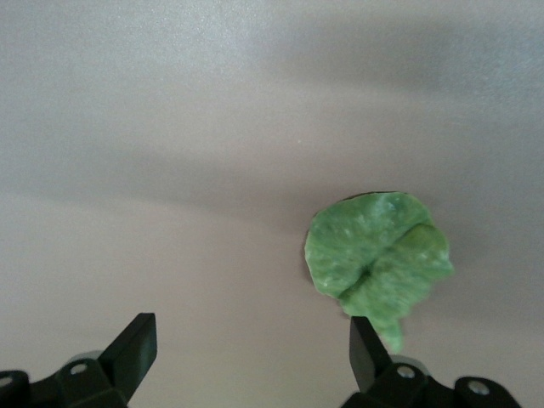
<question>Please estimate the fingertips' distance from the wrinkly green lettuce leaf. Use millimeters. Roughly is fine. Spell it out.</question>
<answer>one hundred thirty-eight millimetres</answer>
